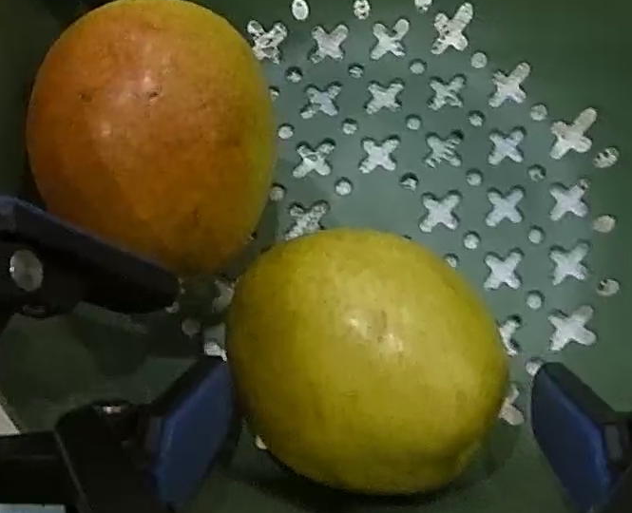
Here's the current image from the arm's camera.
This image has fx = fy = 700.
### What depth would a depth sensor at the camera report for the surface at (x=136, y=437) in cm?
10.5 cm.

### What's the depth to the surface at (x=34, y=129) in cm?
15.0 cm.

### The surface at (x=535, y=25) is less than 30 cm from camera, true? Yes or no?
Yes.

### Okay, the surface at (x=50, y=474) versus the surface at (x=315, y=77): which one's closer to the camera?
The surface at (x=50, y=474).

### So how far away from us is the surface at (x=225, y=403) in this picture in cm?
13.2 cm.

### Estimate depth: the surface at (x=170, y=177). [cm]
14.5 cm.

